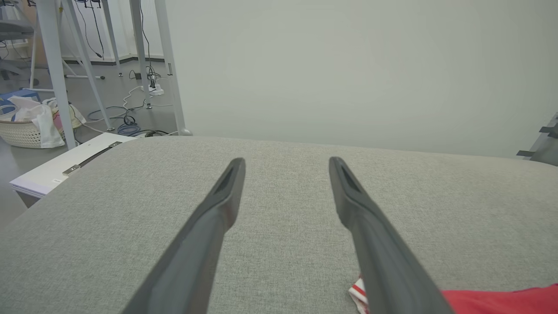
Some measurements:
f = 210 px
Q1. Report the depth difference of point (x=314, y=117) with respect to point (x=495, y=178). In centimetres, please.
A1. 28.3 cm, approximately.

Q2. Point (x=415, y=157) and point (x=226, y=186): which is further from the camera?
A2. My answer is point (x=415, y=157).

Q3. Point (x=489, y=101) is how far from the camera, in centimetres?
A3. Depth: 60.3 cm.

